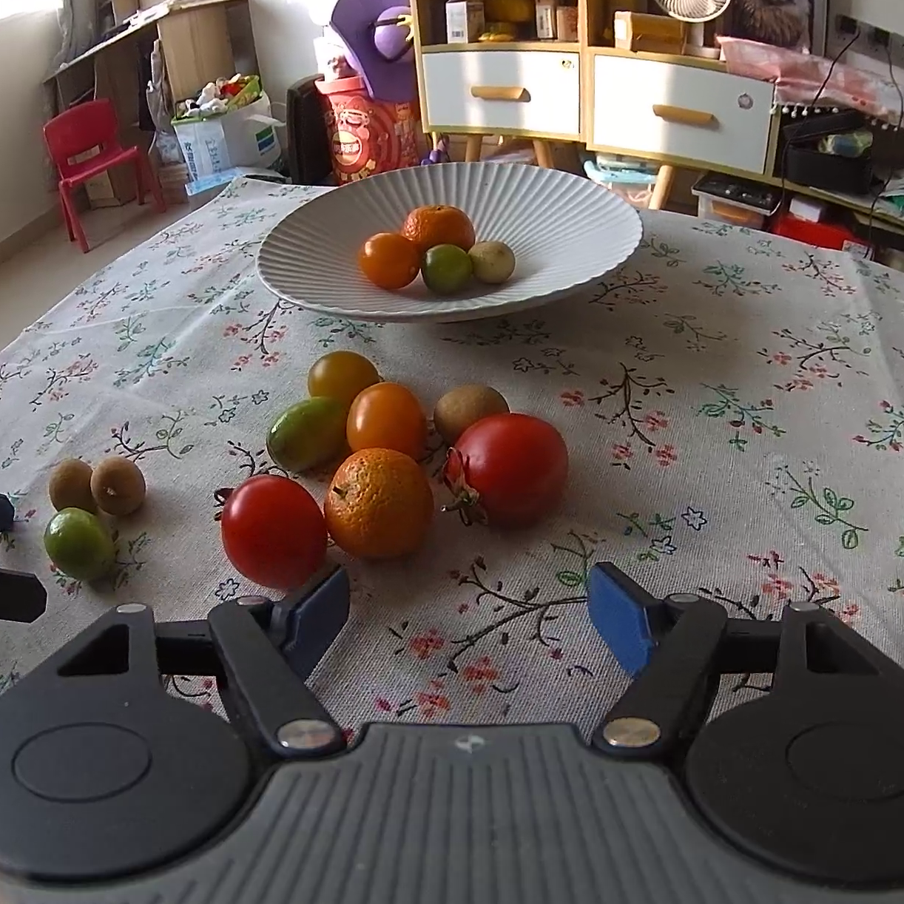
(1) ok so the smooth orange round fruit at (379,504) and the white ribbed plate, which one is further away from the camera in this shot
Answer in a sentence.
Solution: Of the smooth orange round fruit at (379,504) and the white ribbed plate, the more distant from the viewpoint is the white ribbed plate.
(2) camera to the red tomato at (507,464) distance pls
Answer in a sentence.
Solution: Seen from the camera, the red tomato at (507,464) lies at a depth of 17.0 centimeters.
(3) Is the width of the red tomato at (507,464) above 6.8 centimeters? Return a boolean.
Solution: false
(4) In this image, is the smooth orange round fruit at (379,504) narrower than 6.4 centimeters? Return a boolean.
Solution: true
